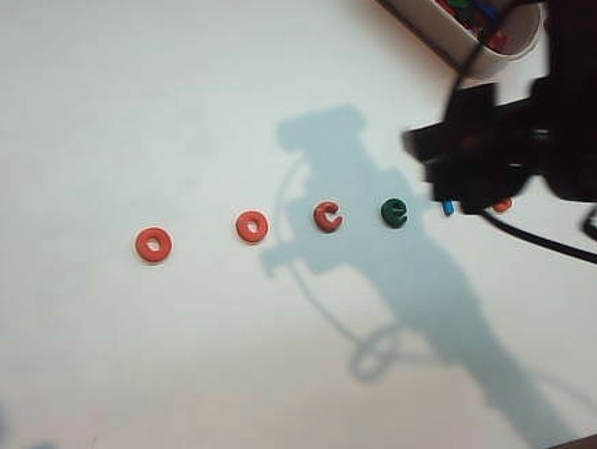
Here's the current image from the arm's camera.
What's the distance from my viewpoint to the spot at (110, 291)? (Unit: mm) 433 millimeters, roughly.
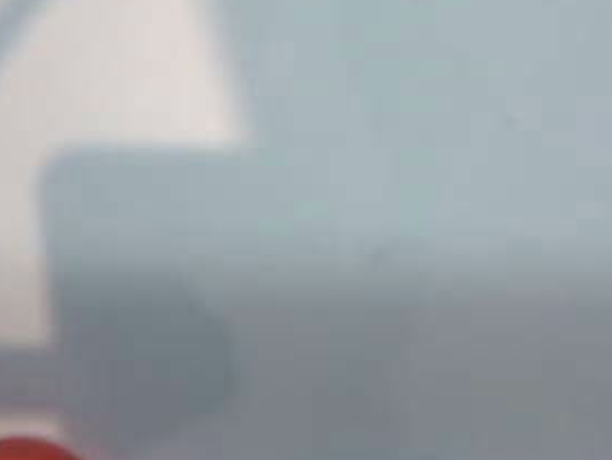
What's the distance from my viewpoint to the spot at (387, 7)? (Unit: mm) 119 millimeters, roughly.
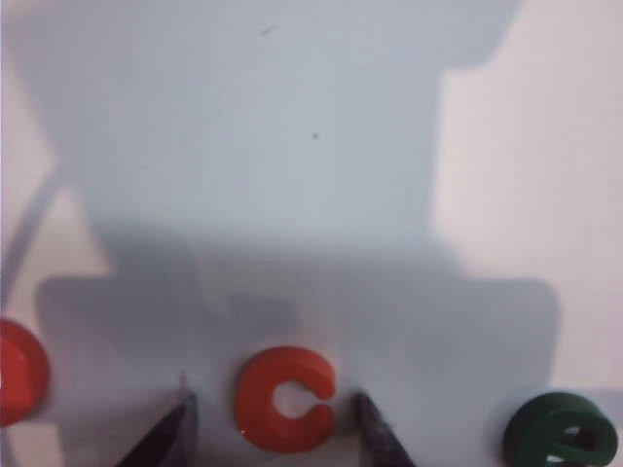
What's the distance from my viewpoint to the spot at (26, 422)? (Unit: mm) 103 millimeters, roughly.
